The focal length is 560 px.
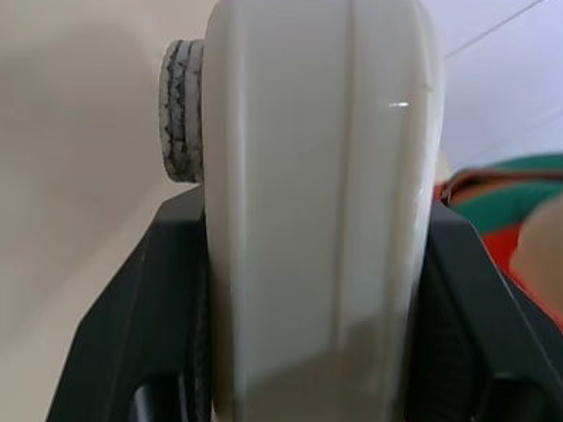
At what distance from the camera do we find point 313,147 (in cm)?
6.4

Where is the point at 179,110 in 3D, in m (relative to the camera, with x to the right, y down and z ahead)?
(-0.014, -0.014, 0.075)

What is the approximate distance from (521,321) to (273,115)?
0.035 meters

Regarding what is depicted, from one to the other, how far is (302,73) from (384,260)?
0.93 inches

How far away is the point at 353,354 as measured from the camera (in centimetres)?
7.1

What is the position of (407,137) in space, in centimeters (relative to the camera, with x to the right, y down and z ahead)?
(1.4, -0.8, 6.4)

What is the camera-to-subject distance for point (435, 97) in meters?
0.065

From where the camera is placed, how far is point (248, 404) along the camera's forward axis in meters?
0.073

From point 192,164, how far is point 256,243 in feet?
0.057

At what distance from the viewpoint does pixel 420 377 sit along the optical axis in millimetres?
73

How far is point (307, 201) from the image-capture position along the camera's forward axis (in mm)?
65

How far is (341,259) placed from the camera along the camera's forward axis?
0.066m

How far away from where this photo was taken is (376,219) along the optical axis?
0.065 metres

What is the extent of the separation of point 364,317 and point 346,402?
0.041 ft

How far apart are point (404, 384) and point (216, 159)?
38 millimetres

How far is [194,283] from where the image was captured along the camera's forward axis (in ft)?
0.216

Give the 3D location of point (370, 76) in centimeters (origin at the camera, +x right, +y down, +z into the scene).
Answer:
(1.0, -1.5, 6.3)
